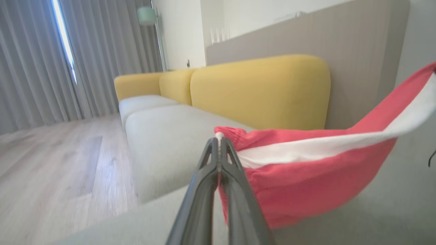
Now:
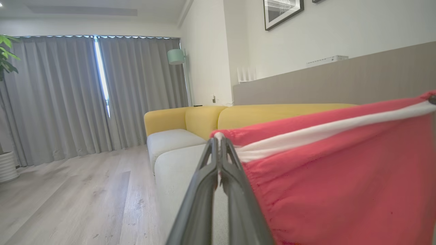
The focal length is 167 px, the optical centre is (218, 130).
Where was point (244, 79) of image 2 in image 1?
[217, 39]
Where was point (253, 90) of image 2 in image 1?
[225, 50]
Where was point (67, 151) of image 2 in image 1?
[32, 120]
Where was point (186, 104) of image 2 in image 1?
[161, 70]
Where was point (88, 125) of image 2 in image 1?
[53, 92]
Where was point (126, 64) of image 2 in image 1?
[91, 22]
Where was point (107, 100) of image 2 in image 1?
[71, 64]
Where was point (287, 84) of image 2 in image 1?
[255, 43]
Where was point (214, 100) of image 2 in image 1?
[188, 64]
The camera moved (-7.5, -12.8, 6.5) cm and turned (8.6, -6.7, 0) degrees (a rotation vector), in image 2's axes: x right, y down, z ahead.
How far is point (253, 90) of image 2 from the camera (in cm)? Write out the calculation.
In image 1: (225, 50)
Lens distortion: small
Corrected for the turn = (225, 50) rotated by (-8.6, 6.7, 0) degrees = (244, 78)
Parallax in y = 78 - 90 = -12 px
Pixels from centre = 78 - 130 = -52 px
Depth = (focal length * move down - pixels from centre * move ahead) / parallax = (167 * (-12.8) - (-52) * 6.5) / (-12) = (-2137.6 - (-338)) / (-12) = -1799.6 / (-12) = 150.0 cm
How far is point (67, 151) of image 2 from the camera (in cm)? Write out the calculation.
In image 1: (32, 120)
Lens distortion: too large to triangulate
Depth ≈ 277.7 cm
